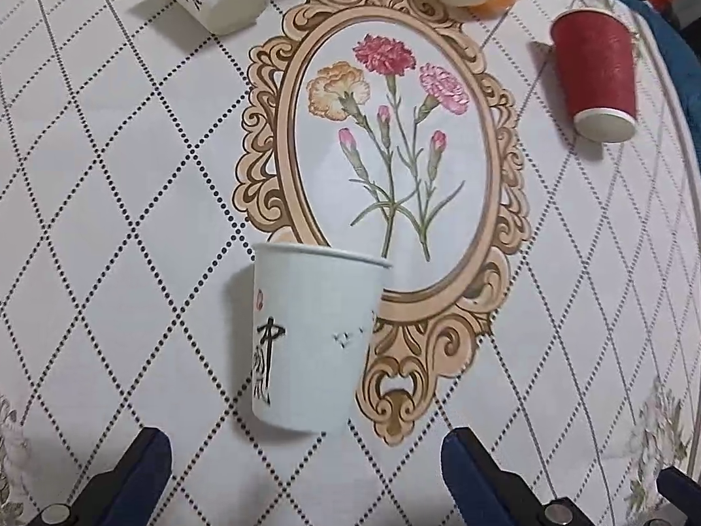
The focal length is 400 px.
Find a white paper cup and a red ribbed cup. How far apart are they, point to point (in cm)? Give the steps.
White paper cup: at (309, 338), depth ≈ 18.2 cm
Red ribbed cup: at (595, 67), depth ≈ 21.7 cm
Offset across the image ≈ 32.5 cm
Depth offset = 21.7 - 18.2 = 3.5 cm
Total distance = sqrt(offset across the image^2 + depth offset^2) = sqrt(32.5^2 + 3.5^2) = 32.7 cm
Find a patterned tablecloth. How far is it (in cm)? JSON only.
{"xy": [74, 242], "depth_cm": 22.8}
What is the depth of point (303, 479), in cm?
23.9
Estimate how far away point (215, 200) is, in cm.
23.9
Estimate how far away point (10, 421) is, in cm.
21.9
